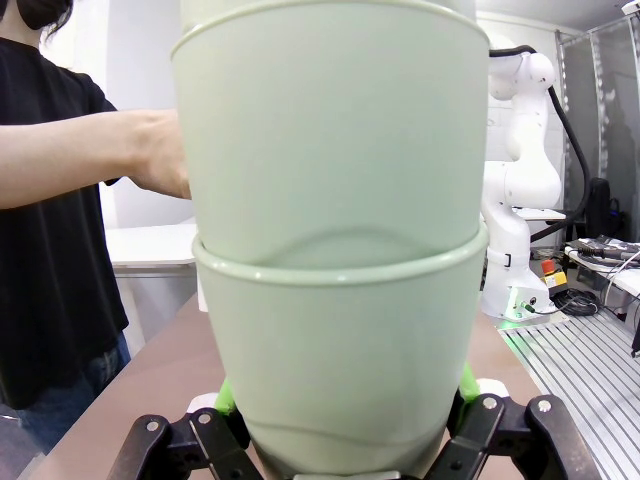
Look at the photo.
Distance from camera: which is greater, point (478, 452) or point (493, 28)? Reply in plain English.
That would be point (493, 28).
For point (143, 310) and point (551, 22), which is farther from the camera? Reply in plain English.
The farther one is point (551, 22).
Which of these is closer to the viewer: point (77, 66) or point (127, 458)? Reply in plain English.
Looks like point (127, 458).
